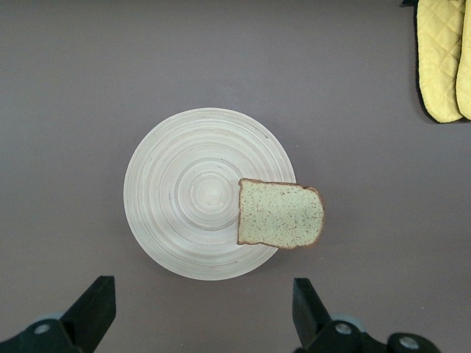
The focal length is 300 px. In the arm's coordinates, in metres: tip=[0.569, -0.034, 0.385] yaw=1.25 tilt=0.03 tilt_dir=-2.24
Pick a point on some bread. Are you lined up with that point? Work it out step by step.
Bread: at (281, 214)
Where the gripper would land: (224, 187)
Offset right in the image ~ 0.095 m
Offset up in the image ~ -0.041 m
Image right, in the arm's axes = (cos(yaw), sin(yaw)) = (cos(1.25), sin(1.25)) = (0.315, 0.949)
Image up, in the arm's axes = (-sin(yaw), cos(yaw)) = (-0.949, 0.315)
Move = offset right * image right + offset up * image up = 0.095 * (0.315, 0.949) + (-0.041) * (-0.949, 0.315) = (0.069, 0.077) m
Target = tip + move = (0.569, -0.034) + (0.069, 0.077) = (0.638, 0.043) m
Length of the move = sqrt(0.069**2 + 0.077**2) = 0.103 m
Lined up (within 0.02 m)? 0.103 >= 0.02, so no
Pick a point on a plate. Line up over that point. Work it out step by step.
Plate: at (186, 169)
Where the gripper would land: (224, 187)
Offset right in the image ~ -0.067 m
Offset up in the image ~ 0.034 m
Image right, in the arm's axes = (cos(yaw), sin(yaw)) = (cos(1.25), sin(1.25)) = (0.315, 0.949)
Image up, in the arm's axes = (-sin(yaw), cos(yaw)) = (-0.949, 0.315)
Move = offset right * image right + offset up * image up = -0.067 * (0.315, 0.949) + 0.034 * (-0.949, 0.315) = (-0.053, -0.053) m
Target = tip + move = (0.569, -0.034) + (-0.053, -0.053) = (0.516, -0.087) m
Length of the move = sqrt((-0.053)**2 + (-0.053)**2) = 0.075 m
Lined up to begin with (within 0.02 m)? 0.075 >= 0.02, so no
